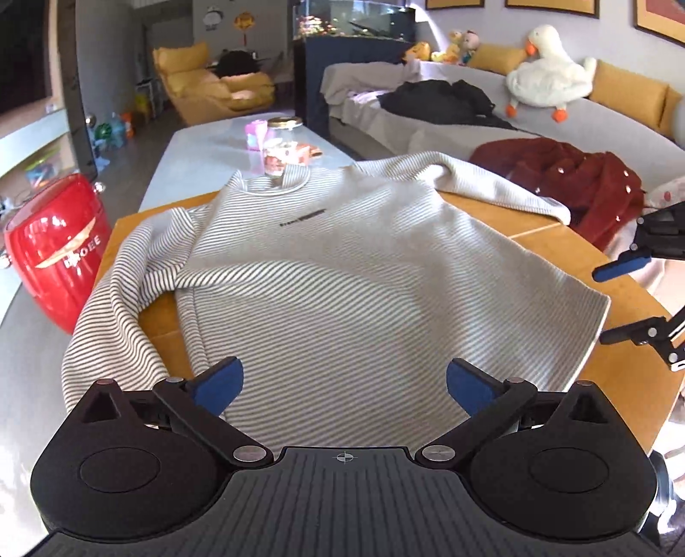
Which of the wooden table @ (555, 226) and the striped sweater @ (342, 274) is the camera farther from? the wooden table
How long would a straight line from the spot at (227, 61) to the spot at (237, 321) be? roughly 389.4 centimetres
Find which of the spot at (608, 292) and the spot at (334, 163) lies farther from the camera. the spot at (334, 163)
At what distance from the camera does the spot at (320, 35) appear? roughly 184.9 centimetres
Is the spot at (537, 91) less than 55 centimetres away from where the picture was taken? no
